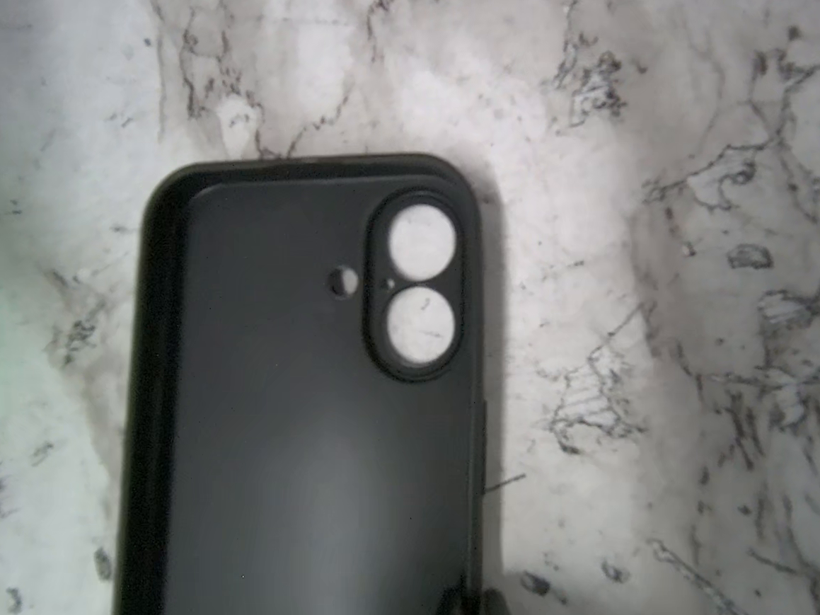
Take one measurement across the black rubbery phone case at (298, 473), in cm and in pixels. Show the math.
Physical span ~ 7.7 cm
Edge pixels: (126, 461), (482, 487)
Span in pixels = sqrt((482 - 126)**2 + (487 - 461)**2) = 357 px
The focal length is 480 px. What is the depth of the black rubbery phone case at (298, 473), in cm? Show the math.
Depth = focal length * physical span / span in pixels = 480 * 7.7 / 357 = 10.4 cm
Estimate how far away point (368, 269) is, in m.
0.107
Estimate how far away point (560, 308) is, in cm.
10.5
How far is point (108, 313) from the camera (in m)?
0.113
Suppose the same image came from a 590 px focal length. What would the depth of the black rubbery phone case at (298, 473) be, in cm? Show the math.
Depth = focal length * physical span / span in pixels = 590 * 7.7 / 357 = 12.7 cm
